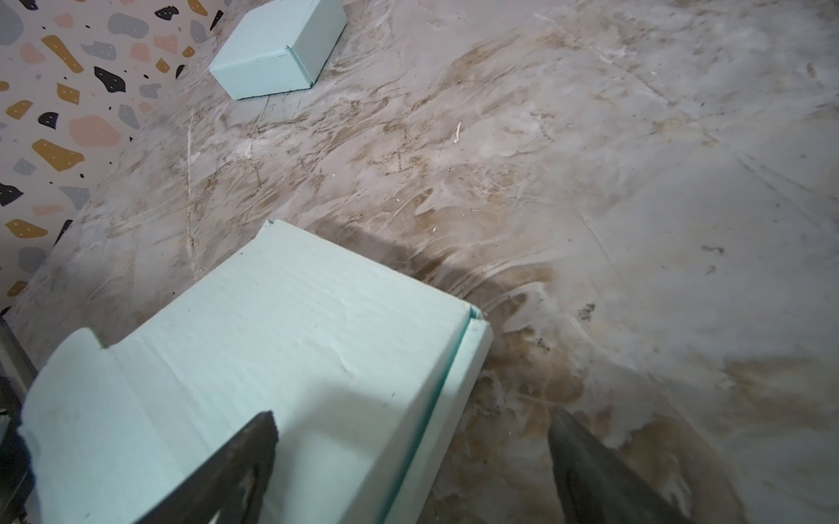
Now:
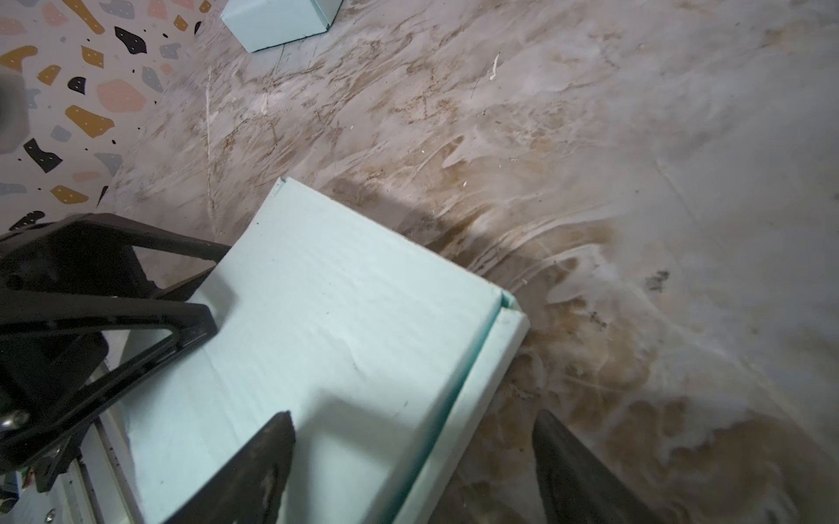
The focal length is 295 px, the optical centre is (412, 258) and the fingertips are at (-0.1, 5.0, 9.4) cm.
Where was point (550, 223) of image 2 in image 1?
[505, 264]
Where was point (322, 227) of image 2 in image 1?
[310, 258]
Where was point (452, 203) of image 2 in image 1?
[423, 245]
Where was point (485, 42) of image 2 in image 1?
[449, 111]
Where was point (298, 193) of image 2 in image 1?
[286, 231]
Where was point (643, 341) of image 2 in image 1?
[578, 361]
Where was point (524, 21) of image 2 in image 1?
[481, 97]
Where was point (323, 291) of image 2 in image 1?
[311, 309]
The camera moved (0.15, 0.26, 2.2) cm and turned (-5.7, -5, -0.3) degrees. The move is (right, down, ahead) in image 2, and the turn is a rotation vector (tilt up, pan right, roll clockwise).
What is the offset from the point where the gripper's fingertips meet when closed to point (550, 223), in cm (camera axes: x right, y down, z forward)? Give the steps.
Match in image 1: (505, 264)
Lens distortion: small, but non-square pixels can throw off triangulation
Depth ≈ 13.6 cm
Right of the camera = (x - centre x) · depth / focal length = (550 - 412) · 13.6 / 295 = 6.4 cm
Down from the camera = (y - centre y) · depth / focal length = (223 - 258) · 13.6 / 295 = -1.6 cm
From the fingertips = (right, down, depth) - fingertips = (6.4, -1.6, 13.6) - (-0.1, 5.0, 9.4) = (6.5, -6.6, 4.2) cm
Between the fingers? no
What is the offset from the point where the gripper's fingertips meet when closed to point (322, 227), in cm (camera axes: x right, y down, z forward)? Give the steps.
Match in image 1: (310, 258)
Lens distortion: small
Corrected for the turn = (310, 258) rotated by (5.7, 5, 0.3) degrees = (338, 228)
Parallax in x = 338 - 322 = 16 px
Pixels from centre = 338 - 412 = -74 px
Depth = (focal length · move right - pixels from centre · move ahead) / parallax = (295 · 0.15 - (-74) · 2.2) / 16 = (44.25 - (-162.8)) / 16 = 207.05 / 16 = 12.9 cm
Right of the camera = (x - centre x) · depth / focal length = (322 - 412) · 12.9 / 295 = -3.9 cm
Down from the camera = (y - centre y) · depth / focal length = (227 - 258) · 12.9 / 295 = -1.4 cm
From the fingertips = (right, down, depth) - fingertips = (-3.9, -1.4, 12.9) - (-0.1, 5.0, 9.4) = (-3.8, -6.4, 3.5) cm
Between the fingers? no
